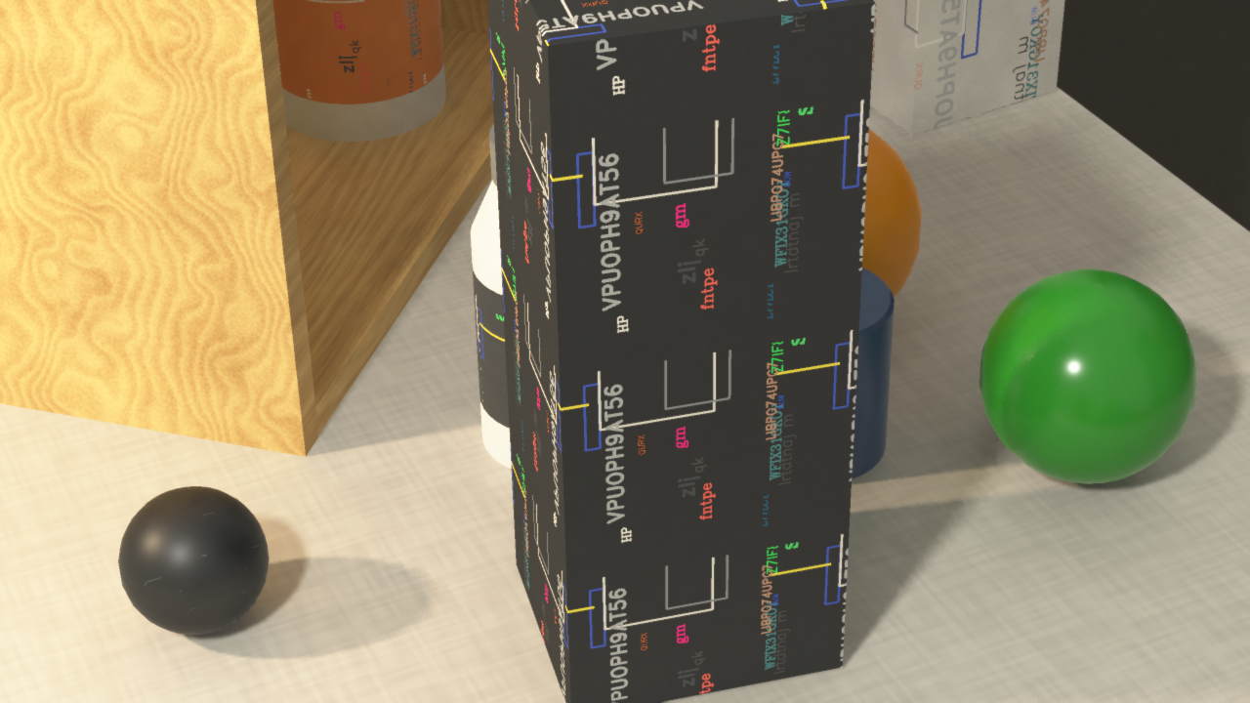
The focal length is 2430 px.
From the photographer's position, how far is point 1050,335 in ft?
2.216

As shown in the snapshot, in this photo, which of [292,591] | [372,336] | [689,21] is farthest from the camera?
[372,336]

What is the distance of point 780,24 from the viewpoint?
53.0 cm

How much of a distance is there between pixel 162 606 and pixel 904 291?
0.913ft

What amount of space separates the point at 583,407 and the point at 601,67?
0.089 m

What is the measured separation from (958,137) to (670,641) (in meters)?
0.317

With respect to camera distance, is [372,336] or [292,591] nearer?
[292,591]

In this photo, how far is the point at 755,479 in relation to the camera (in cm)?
60.0

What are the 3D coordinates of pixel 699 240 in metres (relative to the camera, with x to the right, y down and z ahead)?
(0.017, -0.025, 0.556)

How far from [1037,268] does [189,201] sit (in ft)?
0.939

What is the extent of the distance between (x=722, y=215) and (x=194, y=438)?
0.793ft

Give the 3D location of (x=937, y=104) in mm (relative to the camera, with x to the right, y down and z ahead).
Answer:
(113, -89, 877)

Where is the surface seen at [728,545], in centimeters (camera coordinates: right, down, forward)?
(2.6, 4.9, 60.9)

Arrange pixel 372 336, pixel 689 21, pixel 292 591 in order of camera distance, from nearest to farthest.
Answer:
1. pixel 689 21
2. pixel 292 591
3. pixel 372 336

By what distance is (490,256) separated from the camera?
0.680 meters

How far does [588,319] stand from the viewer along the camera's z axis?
56.0 centimetres

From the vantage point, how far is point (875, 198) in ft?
2.414

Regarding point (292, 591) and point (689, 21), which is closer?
point (689, 21)

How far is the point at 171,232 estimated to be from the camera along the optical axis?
27.24 inches

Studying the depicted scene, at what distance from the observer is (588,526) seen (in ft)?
1.950

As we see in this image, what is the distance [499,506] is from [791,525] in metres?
0.121

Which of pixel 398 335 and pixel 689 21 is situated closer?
pixel 689 21

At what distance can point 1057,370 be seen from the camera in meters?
0.672
